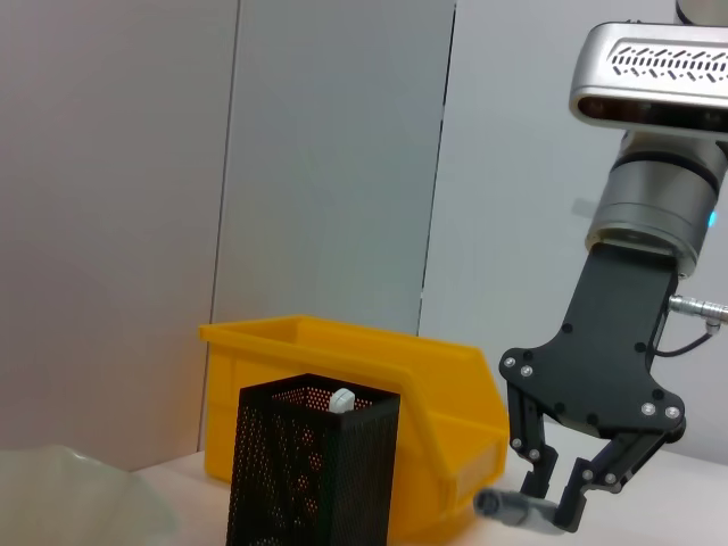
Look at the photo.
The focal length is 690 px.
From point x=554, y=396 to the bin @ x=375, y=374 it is 0.153 m.
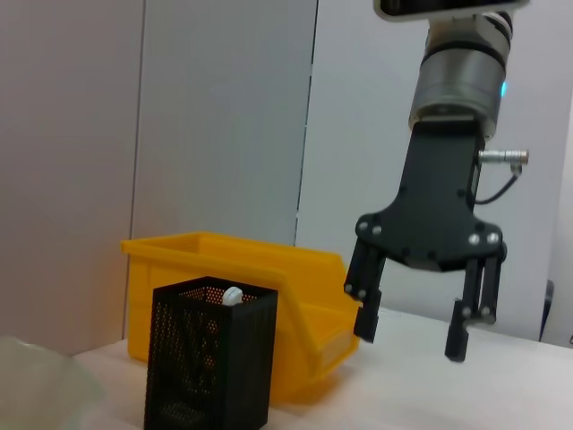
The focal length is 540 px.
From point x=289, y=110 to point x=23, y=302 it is 0.526 m.
